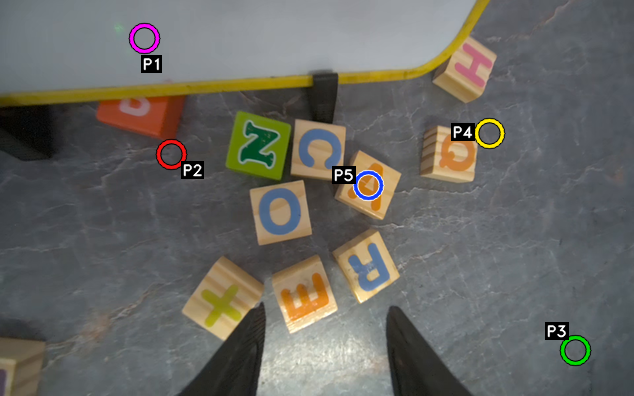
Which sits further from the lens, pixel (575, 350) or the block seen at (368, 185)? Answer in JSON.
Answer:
{"answer": "pixel (575, 350)"}
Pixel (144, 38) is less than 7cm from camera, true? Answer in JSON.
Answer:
{"answer": false}
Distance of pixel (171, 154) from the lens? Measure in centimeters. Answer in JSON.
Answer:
{"answer_cm": 12.6}
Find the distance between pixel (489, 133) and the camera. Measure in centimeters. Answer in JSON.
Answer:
{"answer_cm": 16.2}
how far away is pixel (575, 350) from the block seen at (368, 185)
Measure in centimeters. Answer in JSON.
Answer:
{"answer_cm": 20.9}
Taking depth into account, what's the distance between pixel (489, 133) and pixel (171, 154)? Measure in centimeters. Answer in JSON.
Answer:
{"answer_cm": 21.3}
